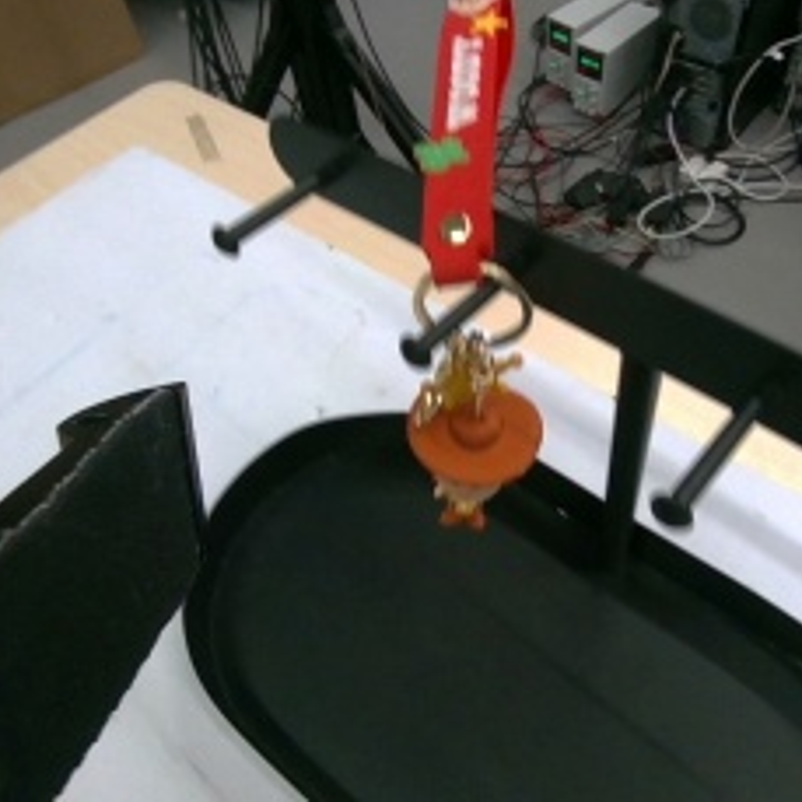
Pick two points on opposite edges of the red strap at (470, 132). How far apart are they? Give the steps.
Physical size ≈ 1.7 cm
Opposite edges: (431, 129), (497, 135)
Size in the image = sqrt((497 - 431)^2 + (135 - 129)^2) = 66 px
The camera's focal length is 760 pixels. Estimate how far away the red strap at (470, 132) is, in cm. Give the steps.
Distance = focal length * physical size / size in the image = 760 * 1.7 / 66 = 19.6 cm
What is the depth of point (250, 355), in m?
0.414
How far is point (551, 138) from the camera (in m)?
1.580
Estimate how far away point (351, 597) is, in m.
0.327
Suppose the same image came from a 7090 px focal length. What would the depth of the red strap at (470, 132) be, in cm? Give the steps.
Distance = focal length * physical size / size in the image = 7090 * 1.7 / 66 = 182.6 cm
